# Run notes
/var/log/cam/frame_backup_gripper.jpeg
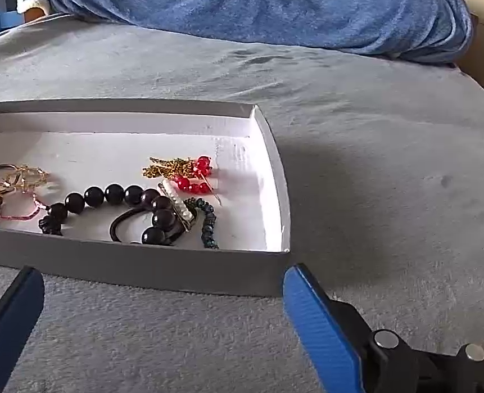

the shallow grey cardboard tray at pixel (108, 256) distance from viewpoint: 16.5 centimetres.
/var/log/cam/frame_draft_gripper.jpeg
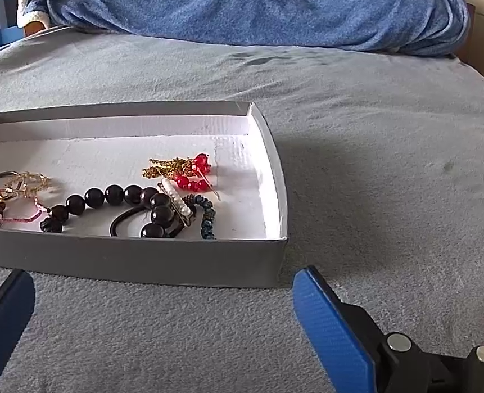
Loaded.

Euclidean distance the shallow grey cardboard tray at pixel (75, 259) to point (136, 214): 6.9 centimetres.
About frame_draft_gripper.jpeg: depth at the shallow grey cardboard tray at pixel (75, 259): 17.0 centimetres.
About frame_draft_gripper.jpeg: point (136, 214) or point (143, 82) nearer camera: Point (136, 214).
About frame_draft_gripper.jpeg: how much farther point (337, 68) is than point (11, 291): 53.7 centimetres.
